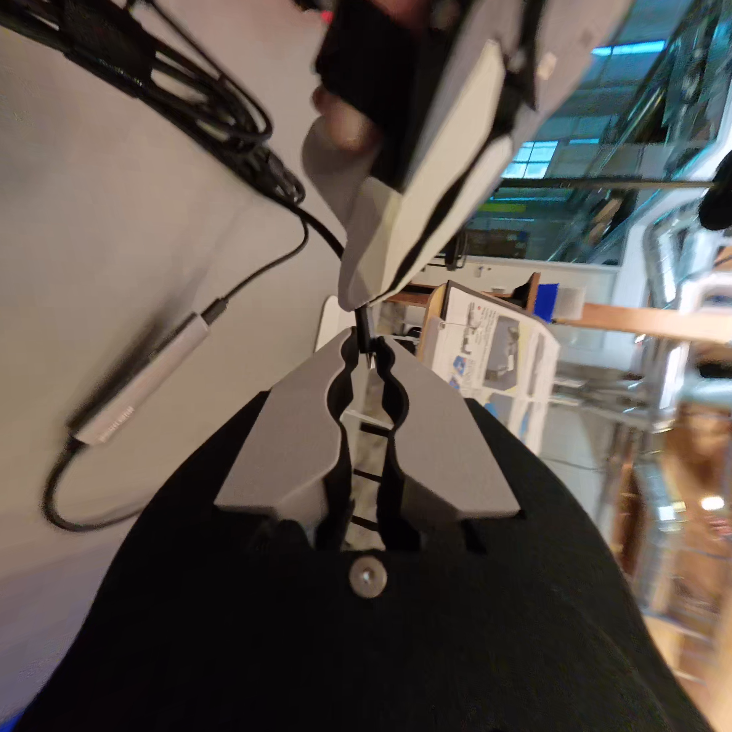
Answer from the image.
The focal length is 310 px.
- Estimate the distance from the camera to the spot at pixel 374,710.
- Somewhere near 3.8 centimetres.
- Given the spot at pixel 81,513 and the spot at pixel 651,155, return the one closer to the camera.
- The spot at pixel 81,513 is nearer.
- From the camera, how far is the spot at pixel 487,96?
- Estimated at 9.1 centimetres.
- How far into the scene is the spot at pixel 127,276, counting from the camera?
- It's about 20.0 centimetres away.
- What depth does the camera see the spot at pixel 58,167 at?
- Depth: 15.9 centimetres.
